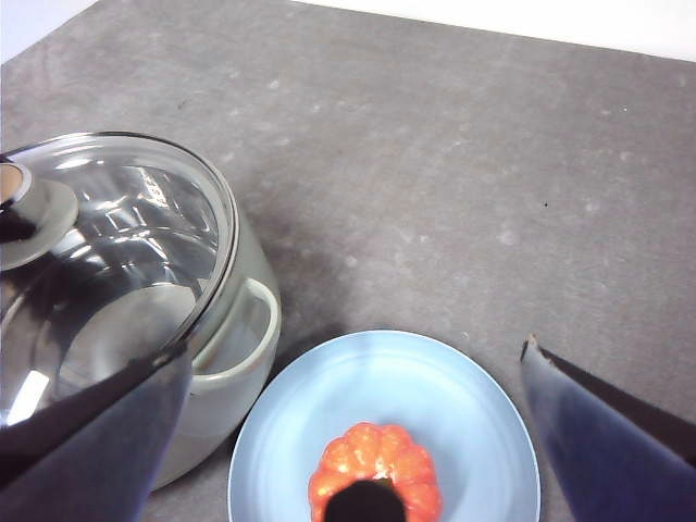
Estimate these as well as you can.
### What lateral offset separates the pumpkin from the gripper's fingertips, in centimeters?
right: 1.1 cm

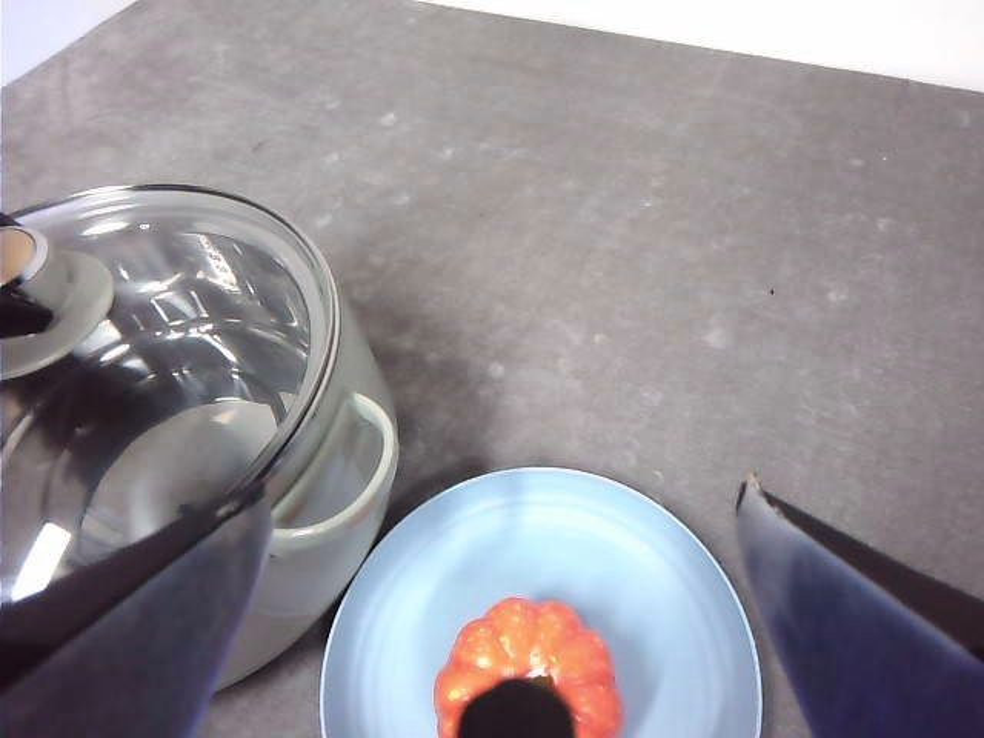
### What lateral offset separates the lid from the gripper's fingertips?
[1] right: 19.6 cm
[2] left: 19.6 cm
[2]

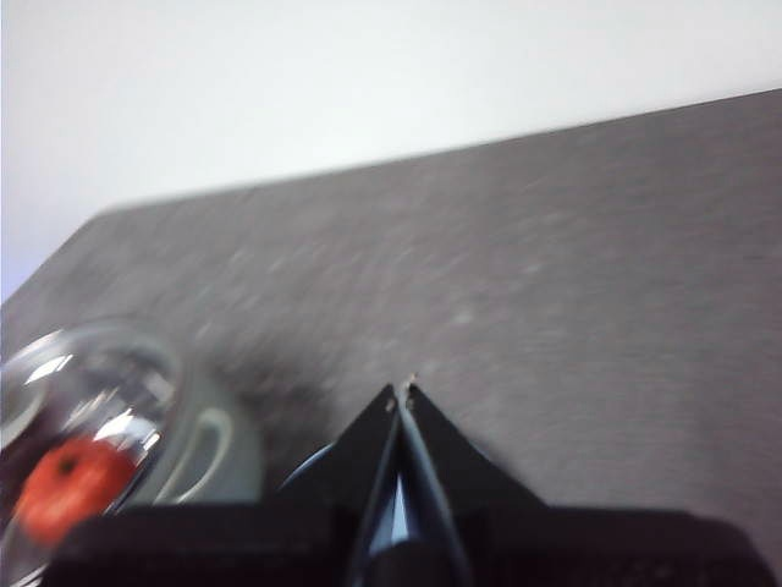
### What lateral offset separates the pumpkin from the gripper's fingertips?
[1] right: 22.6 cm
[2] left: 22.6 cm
[2]

